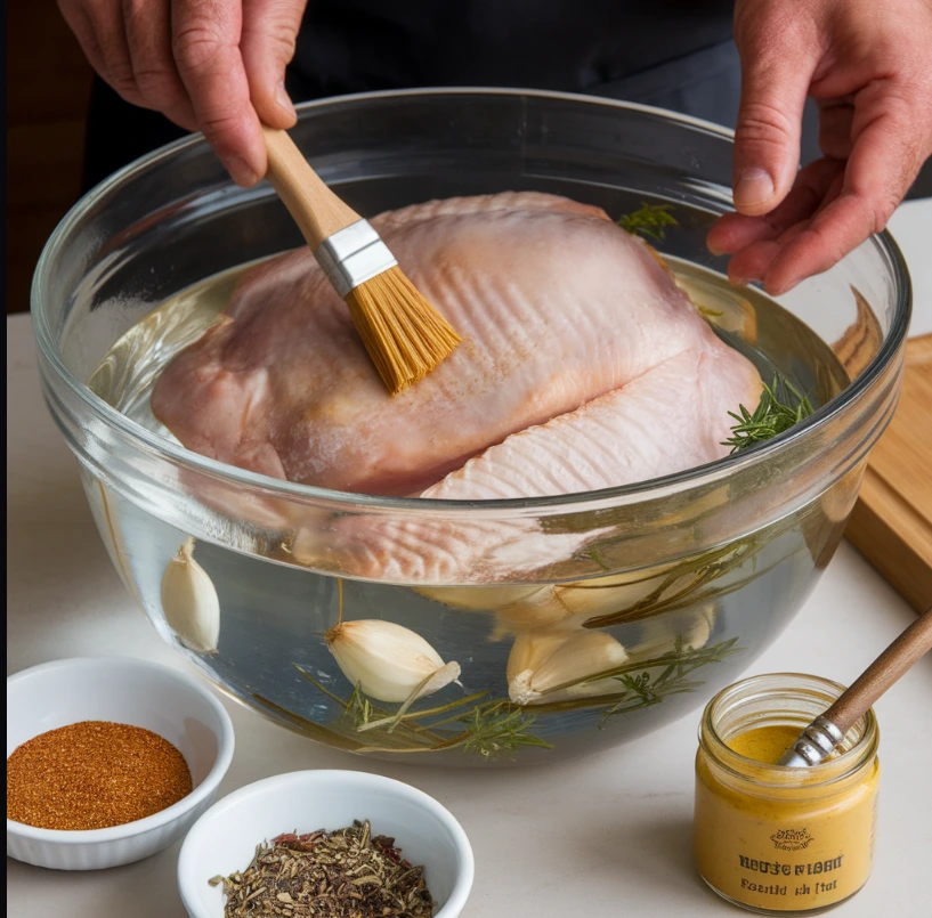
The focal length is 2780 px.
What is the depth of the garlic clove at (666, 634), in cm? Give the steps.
Edges: (627, 650), (715, 624)
Physical size ≈ 3.4 cm
Size in the image = √((715 − 627)² + (650 − 624)²) = 92 px
Depth = focal length × physical size ÷ size in the image = 2780 × 3.4 ÷ 92 = 102.7 cm
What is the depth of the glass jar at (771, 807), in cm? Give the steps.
Edges: (786, 674), (786, 912)
Physical size ≈ 8.9 cm
Size in the image = 912 − 674 = 238 px
Depth = focal length × physical size ÷ size in the image = 2780 × 8.9 ÷ 238 = 104.0 cm
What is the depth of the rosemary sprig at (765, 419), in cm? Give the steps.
Edges: (729, 453), (801, 394)
Physical size ≈ 3.7 cm
Size in the image = √((801 − 729)² + (453 − 394)²) = 93 px
Depth = focal length × physical size ÷ size in the image = 2780 × 3.7 ÷ 93 = 110.6 cm
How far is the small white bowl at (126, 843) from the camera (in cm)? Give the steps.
Edges: (7, 748), (234, 748)
Physical size ≈ 9.1 cm
Size in the image = 234 − 7 = 227 px
Depth = focal length × physical size ÷ size in the image = 2780 × 9.1 ÷ 227 = 111.4 cm
